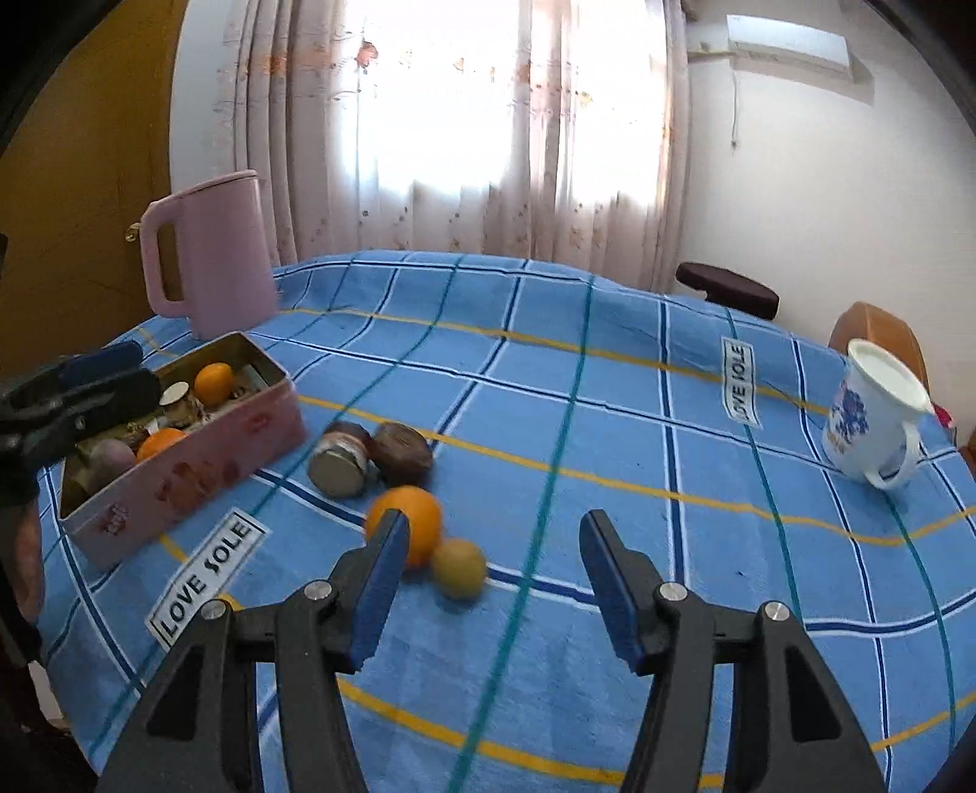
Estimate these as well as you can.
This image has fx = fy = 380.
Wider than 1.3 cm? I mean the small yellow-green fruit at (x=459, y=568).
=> yes
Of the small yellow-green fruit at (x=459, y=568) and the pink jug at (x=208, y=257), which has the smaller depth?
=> small yellow-green fruit
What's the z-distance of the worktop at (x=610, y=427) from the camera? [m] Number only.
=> 0.256
